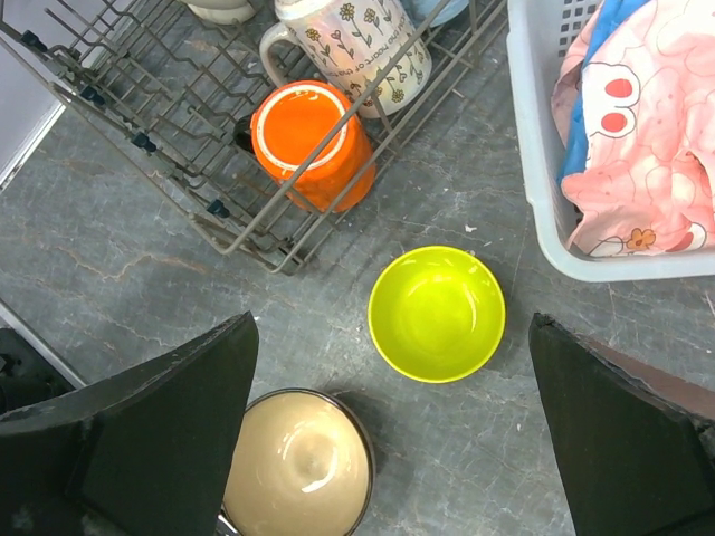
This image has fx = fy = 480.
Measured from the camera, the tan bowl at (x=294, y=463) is 17.3 inches away.
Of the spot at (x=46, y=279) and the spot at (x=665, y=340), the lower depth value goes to the spot at (x=665, y=340).
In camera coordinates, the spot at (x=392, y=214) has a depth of 18.7 inches.
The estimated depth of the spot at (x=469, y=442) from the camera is 16.3 inches.
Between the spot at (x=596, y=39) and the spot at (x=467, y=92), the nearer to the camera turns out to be the spot at (x=596, y=39).
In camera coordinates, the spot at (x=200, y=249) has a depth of 20.7 inches.
